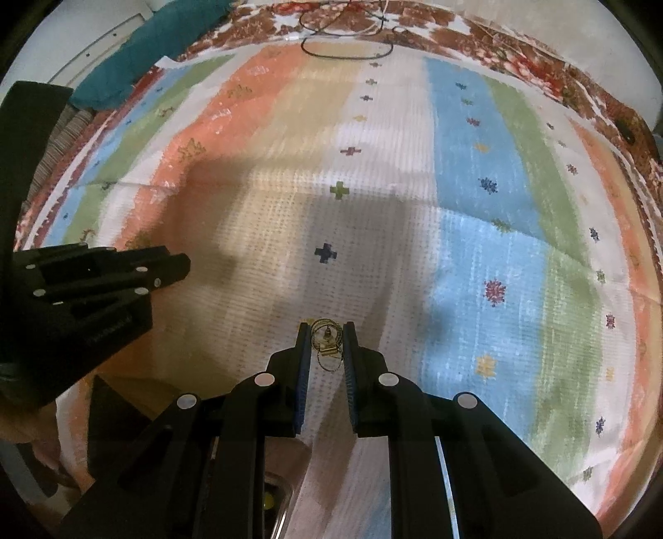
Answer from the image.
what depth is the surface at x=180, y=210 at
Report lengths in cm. 22.1 cm
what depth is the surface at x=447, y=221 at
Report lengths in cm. 18.8 cm
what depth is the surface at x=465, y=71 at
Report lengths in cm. 32.1 cm
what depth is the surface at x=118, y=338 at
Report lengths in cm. 6.8 cm
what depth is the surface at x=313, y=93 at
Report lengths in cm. 28.2 cm
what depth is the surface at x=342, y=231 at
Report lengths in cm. 20.1 cm
